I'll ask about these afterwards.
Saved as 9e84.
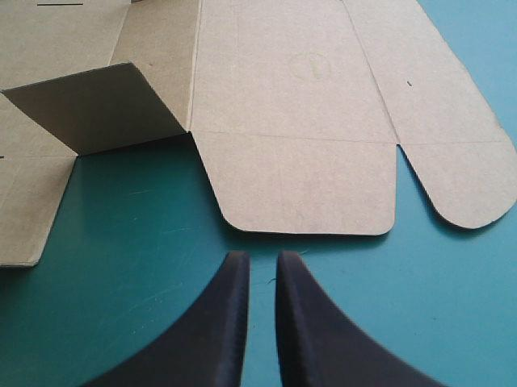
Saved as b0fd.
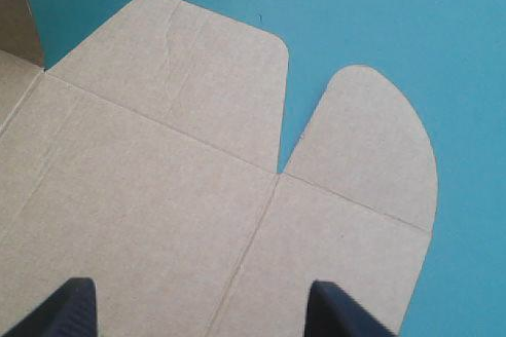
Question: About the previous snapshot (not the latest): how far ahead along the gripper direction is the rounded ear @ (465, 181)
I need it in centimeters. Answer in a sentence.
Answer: Ignoring sideways offset, the rounded ear @ (465, 181) is ahead of the fingertips along the tool axis by 19.6 cm.

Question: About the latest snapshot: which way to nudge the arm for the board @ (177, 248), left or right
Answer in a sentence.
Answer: In the photo, the board @ (177, 248) is found to the left of the gripper.

